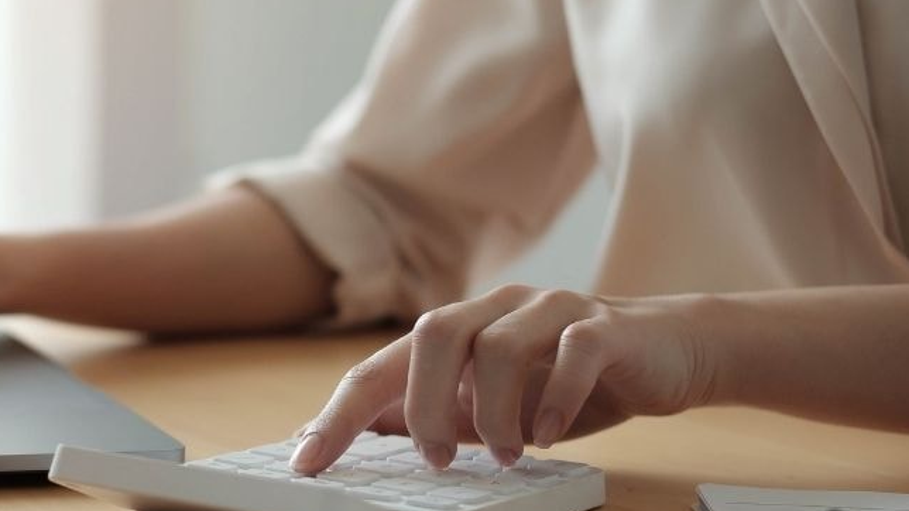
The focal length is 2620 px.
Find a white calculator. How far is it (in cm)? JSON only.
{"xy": [345, 494], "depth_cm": 73.5}
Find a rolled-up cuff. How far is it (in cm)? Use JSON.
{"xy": [332, 232], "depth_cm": 119.5}
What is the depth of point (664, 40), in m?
1.090
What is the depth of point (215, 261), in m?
1.164
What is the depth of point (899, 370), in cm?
87.9
